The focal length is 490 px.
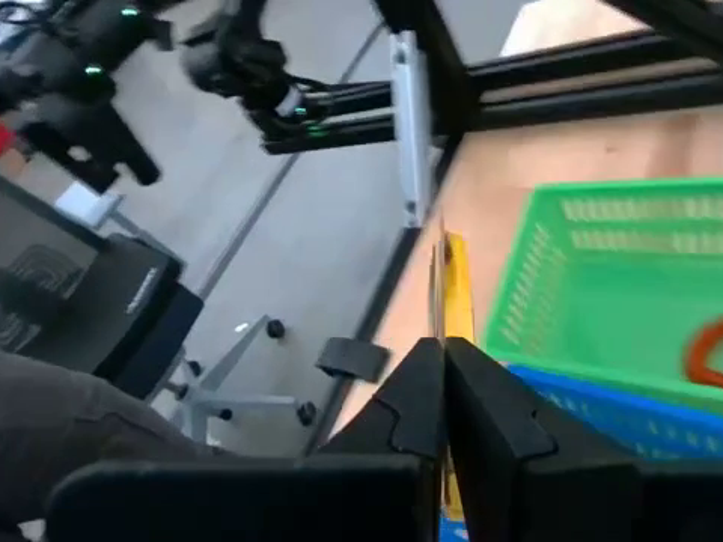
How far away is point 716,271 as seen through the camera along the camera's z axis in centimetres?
25.3

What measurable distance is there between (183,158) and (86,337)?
85.29 inches

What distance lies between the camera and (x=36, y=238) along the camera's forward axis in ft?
4.31

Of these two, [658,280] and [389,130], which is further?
[389,130]

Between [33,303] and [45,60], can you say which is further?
[33,303]

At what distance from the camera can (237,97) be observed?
0.56m

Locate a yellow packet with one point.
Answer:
(452, 286)

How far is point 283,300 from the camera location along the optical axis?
178.0 centimetres

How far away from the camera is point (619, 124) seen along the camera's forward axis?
1.149 feet

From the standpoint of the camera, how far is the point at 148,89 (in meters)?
4.41

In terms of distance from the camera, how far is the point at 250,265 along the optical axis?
79.62 inches

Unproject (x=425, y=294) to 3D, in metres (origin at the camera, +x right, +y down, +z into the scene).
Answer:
(0.048, 0.017, 0.359)

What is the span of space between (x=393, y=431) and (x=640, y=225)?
260 millimetres

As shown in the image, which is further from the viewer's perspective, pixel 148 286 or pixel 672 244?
pixel 148 286

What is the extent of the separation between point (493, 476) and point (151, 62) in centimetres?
560.8

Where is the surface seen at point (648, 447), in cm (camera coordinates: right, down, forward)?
(12.9, 8.0, 21.0)

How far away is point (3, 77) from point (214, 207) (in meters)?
2.15

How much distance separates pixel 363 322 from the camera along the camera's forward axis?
374 millimetres
